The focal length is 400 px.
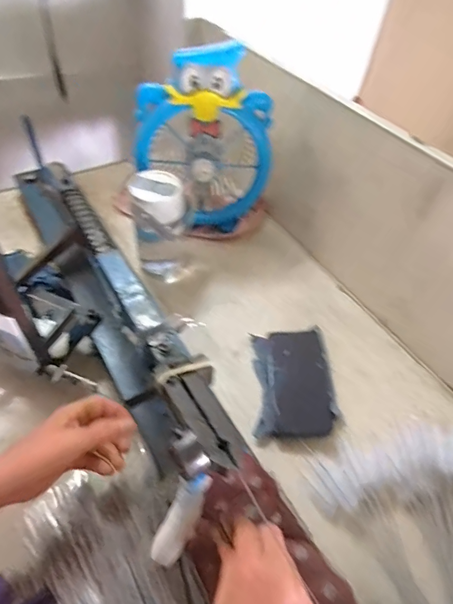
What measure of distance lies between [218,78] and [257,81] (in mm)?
91

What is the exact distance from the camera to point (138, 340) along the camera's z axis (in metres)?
0.419

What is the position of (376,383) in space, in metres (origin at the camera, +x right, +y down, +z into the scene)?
(0.235, 0.128, 0.624)

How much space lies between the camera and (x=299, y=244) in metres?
0.752

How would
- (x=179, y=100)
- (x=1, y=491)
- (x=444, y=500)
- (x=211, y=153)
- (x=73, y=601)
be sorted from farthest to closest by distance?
1. (x=211, y=153)
2. (x=179, y=100)
3. (x=444, y=500)
4. (x=73, y=601)
5. (x=1, y=491)

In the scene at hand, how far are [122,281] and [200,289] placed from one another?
0.238 meters

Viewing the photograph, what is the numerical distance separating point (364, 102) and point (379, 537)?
1.519 m

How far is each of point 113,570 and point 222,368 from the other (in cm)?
27.0

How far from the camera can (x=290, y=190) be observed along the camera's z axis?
746mm

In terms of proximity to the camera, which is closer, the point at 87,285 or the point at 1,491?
the point at 1,491

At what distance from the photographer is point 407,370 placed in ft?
2.007

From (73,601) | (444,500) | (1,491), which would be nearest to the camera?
(1,491)

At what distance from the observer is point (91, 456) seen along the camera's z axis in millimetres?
428

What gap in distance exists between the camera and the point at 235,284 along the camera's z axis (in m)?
0.697

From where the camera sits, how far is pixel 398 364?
619 mm

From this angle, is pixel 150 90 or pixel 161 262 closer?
pixel 150 90

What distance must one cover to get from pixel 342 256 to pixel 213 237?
0.239 metres

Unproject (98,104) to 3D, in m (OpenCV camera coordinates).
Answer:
(-0.373, -0.574, 1.160)

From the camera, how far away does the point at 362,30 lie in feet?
4.300

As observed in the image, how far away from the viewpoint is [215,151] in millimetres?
679

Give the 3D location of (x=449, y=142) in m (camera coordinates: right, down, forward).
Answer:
(1.178, -0.843, 2.110)

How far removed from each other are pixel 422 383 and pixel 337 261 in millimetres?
235

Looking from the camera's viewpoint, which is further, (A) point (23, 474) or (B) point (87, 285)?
(B) point (87, 285)
